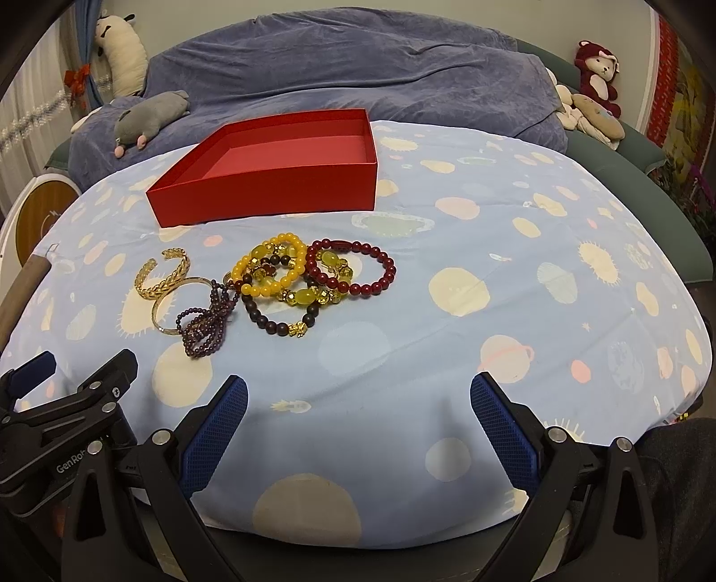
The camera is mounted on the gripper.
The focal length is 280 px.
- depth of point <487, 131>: 81.1cm.
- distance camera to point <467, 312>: 18.0cm.
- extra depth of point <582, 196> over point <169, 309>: 13.8cm.
